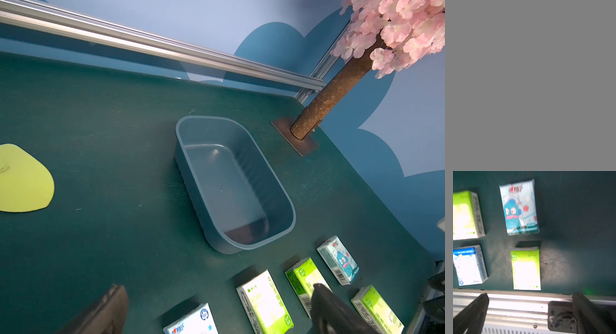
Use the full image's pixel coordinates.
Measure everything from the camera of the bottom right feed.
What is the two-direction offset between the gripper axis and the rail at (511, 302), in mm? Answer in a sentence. In its own frame, the gripper should go toward the rail at (511, 302) by 43 mm left and 116 mm down.
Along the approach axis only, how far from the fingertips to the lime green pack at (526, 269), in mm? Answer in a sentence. The gripper's remaining advance to be level with the lime green pack at (526, 269) is 70 mm.
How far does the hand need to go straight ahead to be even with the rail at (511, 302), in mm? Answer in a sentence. Counting only the direction the gripper points, the rail at (511, 302) is ahead of the jaw tips by 79 mm.
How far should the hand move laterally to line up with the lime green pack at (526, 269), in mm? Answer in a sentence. The sideways correction needed to align the end effector with the lime green pack at (526, 269) is 5 mm left.
